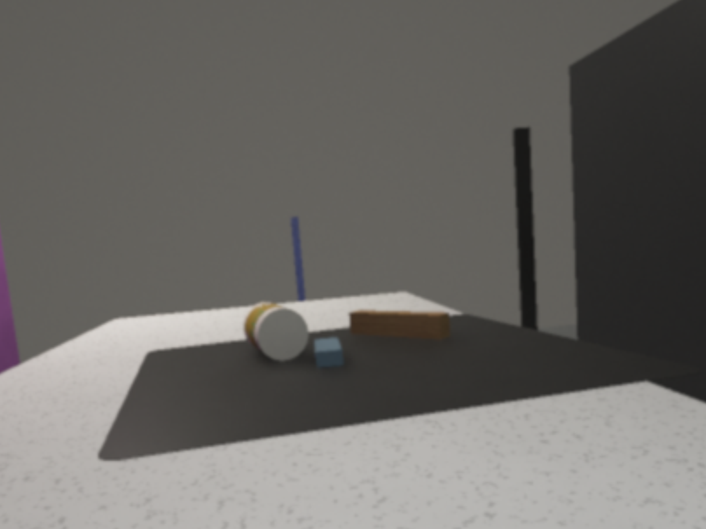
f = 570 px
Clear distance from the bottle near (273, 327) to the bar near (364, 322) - 7.7 centimeters
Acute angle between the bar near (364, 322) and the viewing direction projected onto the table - 51°
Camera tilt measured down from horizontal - 3°
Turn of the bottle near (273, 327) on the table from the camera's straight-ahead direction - 22°
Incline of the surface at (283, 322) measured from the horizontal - 90°
